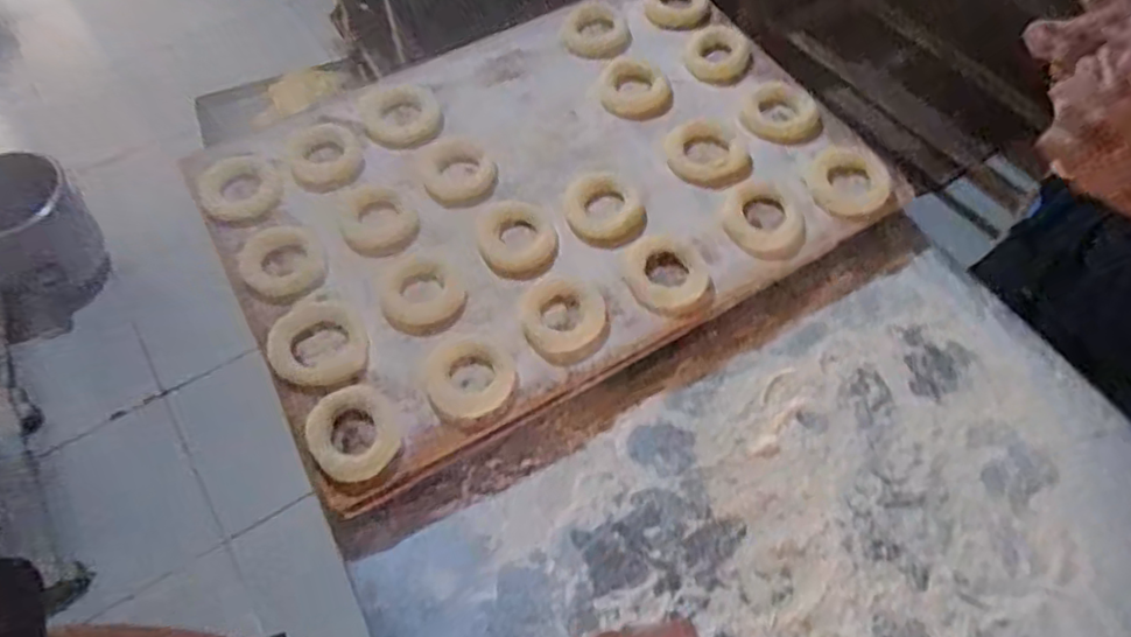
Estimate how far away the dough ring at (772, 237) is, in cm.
70.0
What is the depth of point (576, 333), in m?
0.638
